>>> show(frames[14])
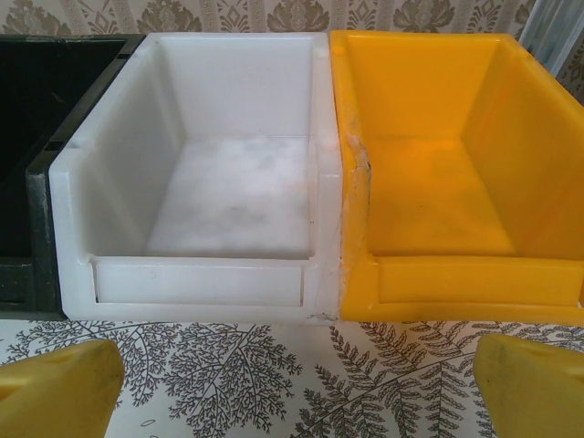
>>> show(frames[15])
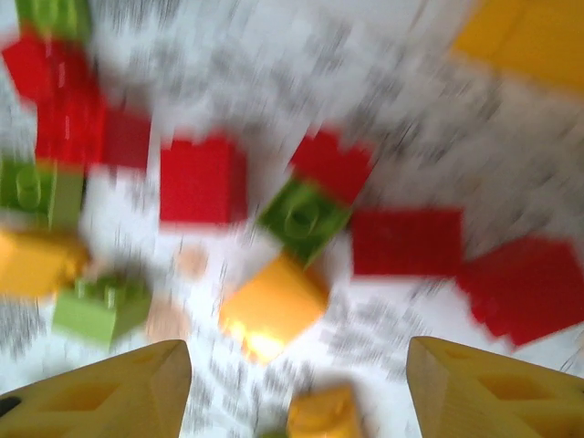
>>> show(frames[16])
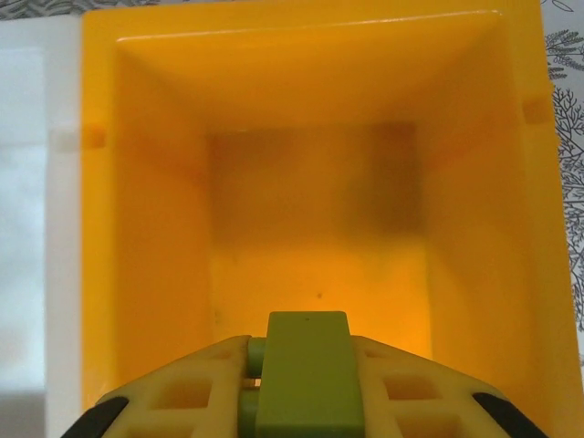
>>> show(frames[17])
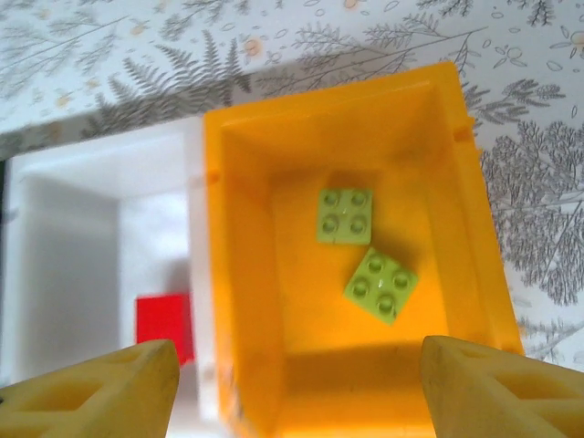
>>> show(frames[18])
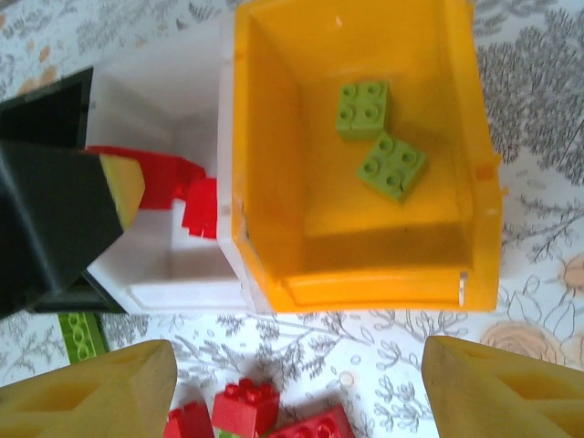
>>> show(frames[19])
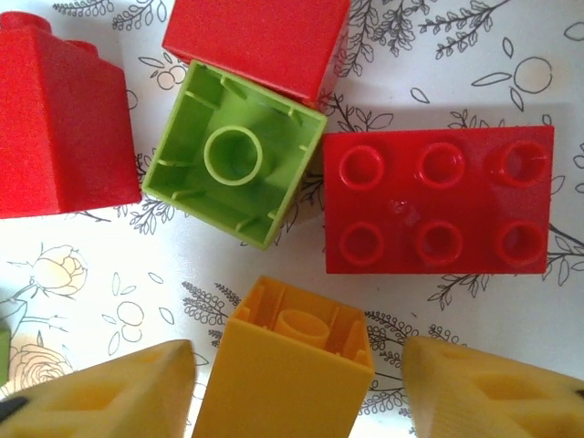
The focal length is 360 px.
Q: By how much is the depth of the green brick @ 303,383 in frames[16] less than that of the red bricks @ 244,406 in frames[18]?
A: 5.9 inches.
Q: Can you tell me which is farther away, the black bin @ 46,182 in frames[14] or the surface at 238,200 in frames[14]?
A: The surface at 238,200 in frames[14].
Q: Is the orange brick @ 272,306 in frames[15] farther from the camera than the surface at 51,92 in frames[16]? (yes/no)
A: Yes.
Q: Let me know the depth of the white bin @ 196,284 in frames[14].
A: 6.0 inches.
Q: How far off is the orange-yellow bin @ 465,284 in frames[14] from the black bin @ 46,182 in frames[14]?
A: 7.1 inches.
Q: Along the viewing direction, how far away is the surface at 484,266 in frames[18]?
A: 6.1 inches.
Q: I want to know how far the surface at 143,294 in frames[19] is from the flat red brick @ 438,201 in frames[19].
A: 3.5 inches.
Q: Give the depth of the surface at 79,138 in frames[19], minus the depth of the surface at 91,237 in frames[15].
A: -4.5 inches.
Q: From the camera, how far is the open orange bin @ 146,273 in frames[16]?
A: 4.0 inches.
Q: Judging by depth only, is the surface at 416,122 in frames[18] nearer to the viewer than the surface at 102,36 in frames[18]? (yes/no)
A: Yes.
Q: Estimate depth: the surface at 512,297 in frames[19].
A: 3.8 inches.
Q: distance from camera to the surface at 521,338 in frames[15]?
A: 5.5 inches.
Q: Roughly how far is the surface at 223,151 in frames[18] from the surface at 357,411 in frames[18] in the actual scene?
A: 6.9 inches.
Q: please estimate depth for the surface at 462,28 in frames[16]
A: 3.9 inches.
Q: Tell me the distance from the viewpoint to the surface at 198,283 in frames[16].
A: 5.6 inches.
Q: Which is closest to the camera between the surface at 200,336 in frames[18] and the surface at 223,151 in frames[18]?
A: The surface at 223,151 in frames[18].
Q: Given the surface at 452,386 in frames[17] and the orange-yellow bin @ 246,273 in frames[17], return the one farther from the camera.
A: The orange-yellow bin @ 246,273 in frames[17].
